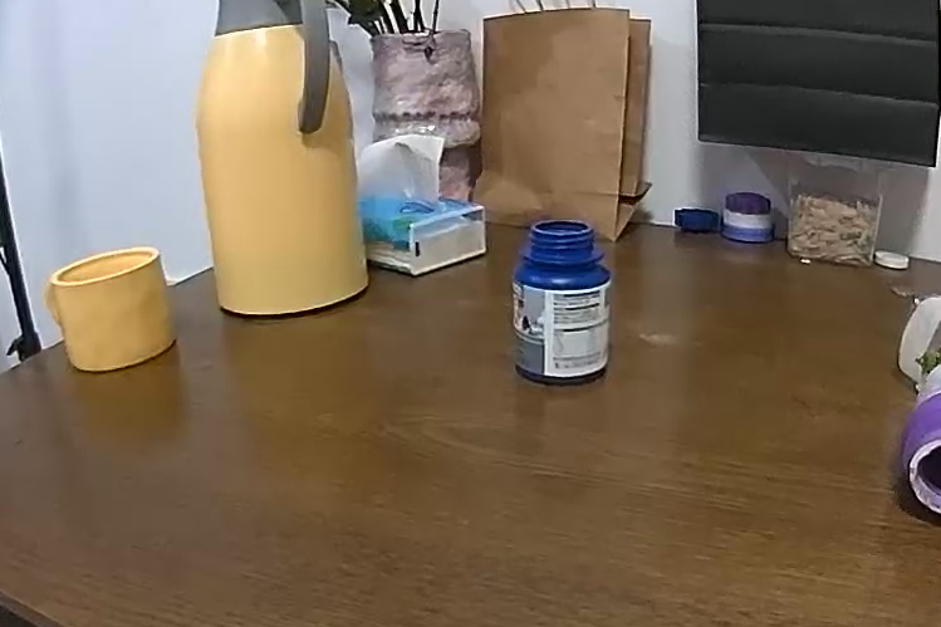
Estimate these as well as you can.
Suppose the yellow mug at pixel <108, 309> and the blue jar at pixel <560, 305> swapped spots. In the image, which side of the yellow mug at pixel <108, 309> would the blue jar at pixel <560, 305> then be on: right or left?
left
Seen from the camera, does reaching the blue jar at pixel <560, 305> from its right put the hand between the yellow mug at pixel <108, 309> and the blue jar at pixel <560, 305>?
no
